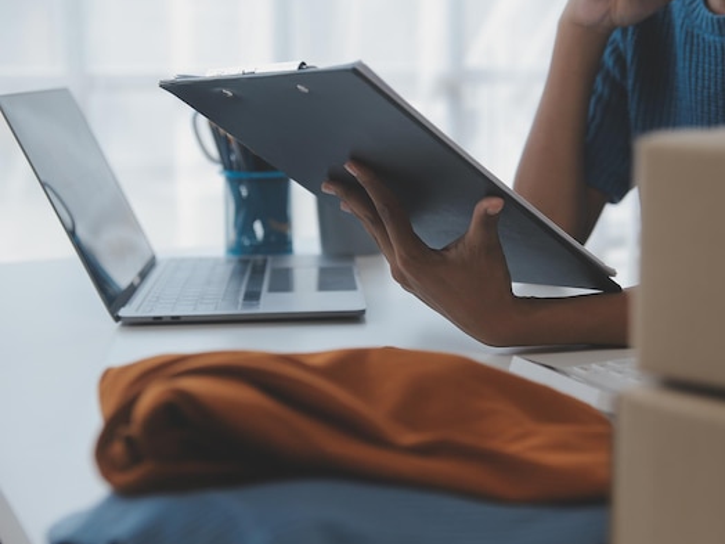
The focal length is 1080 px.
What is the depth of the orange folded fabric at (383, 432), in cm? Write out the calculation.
Edges: (104, 419), (610, 425)
Real size: about 23.7 cm
Apparent size = sqrt((610 - 104)^2 + (425 - 419)^2) = 506 px
Distance from the camera = focal length * real size / apparent size = 1080 * 23.7 / 506 = 50.6 cm
